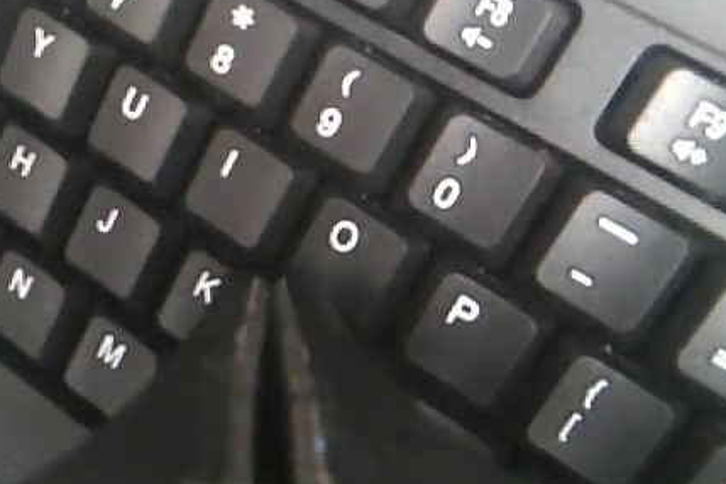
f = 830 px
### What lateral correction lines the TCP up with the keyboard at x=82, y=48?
Left by 29 mm

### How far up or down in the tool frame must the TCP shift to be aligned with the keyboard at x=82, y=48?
Up by 42 mm

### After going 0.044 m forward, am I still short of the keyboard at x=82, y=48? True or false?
False

